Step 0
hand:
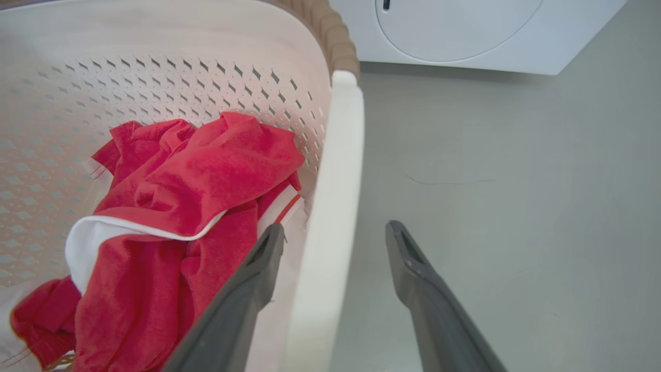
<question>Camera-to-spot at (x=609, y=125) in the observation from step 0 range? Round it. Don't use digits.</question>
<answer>Eight inches</answer>
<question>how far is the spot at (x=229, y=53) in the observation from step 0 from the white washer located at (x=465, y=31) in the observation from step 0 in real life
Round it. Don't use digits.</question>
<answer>Six inches</answer>
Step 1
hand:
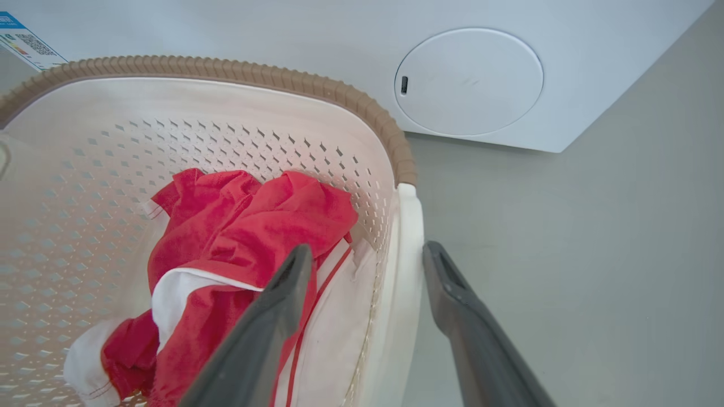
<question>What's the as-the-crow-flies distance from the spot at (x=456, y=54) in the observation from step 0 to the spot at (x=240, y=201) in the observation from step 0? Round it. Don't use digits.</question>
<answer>Seven inches</answer>
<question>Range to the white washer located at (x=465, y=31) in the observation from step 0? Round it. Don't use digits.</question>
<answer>Seven inches</answer>
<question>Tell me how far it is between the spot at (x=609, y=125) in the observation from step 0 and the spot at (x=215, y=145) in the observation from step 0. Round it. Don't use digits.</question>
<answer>Twelve inches</answer>
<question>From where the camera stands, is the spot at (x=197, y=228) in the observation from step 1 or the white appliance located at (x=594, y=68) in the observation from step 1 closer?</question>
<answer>The white appliance located at (x=594, y=68) in the observation from step 1</answer>
